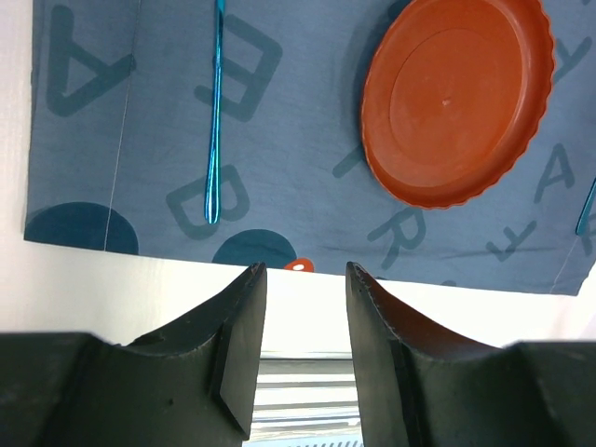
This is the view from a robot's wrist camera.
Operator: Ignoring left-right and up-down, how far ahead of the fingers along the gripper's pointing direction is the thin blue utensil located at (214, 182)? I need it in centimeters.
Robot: Something like 11.4 centimeters.
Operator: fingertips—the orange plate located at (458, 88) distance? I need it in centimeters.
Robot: The gap is 22.9 centimeters.
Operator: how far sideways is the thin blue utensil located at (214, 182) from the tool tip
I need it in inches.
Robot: I'd say 2.6 inches to the left.
